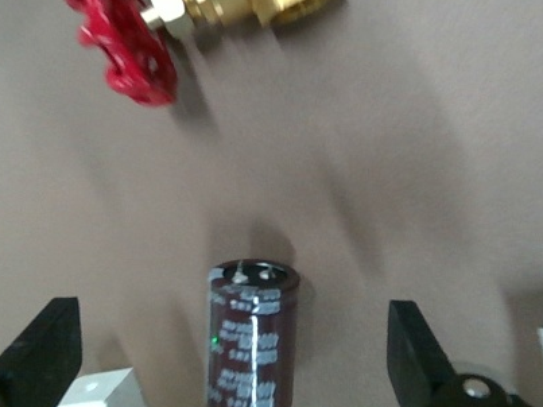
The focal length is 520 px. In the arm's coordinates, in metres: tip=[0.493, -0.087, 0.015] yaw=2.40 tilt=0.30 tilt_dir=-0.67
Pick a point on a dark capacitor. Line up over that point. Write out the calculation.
Dark capacitor: pixel (253, 344)
Spot straight below the gripper: (234, 328)
Error right in the image ≈ 0.007 m
Error up in the image ≈ -0.003 m
Image right, in the arm's axes = (cos(yaw), sin(yaw)) = (cos(2.40), sin(2.40)) = (-0.737, 0.675)
Image up, in the arm's axes = (-sin(yaw), cos(yaw)) = (-0.675, -0.737)
Move = error right × image right + error up × image up = 0.007 × (-0.737, 0.675) + (-0.003) × (-0.675, -0.737) = (-0.003, 0.007) m
Target = tip + move = (0.493, -0.087) + (-0.003, 0.007) = (0.490, -0.080) m
Length of the move = √((-0.003)² + 0.007²) = 0.008 m
Lined up before the move (within 0.02 m)? 0.008 < 0.02, so yes
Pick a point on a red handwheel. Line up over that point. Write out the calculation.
Red handwheel: pixel (117, 27)
Spot straight below the gripper: (234, 328)
Error right in the image ≈ -0.026 m
Error up in the image ≈ 0.094 m
Image right, in the arm's axes = (cos(yaw), sin(yaw)) = (cos(2.40), sin(2.40)) = (-0.737, 0.675)
Image up, in the arm's axes = (-sin(yaw), cos(yaw)) = (-0.675, -0.737)
Move = error right × image right + error up × image up = -0.026 × (-0.737, 0.675) + 0.094 × (-0.675, -0.737) = (-0.044, -0.087) m
Target = tip + move = (0.493, -0.087) + (-0.044, -0.087) = (0.449, -0.174) m
Length of the move = √((-0.044)² + (-0.087)²) = 0.097 m
Lined up before the move (within 0.02 m)? 0.097 ≥ 0.02, so no
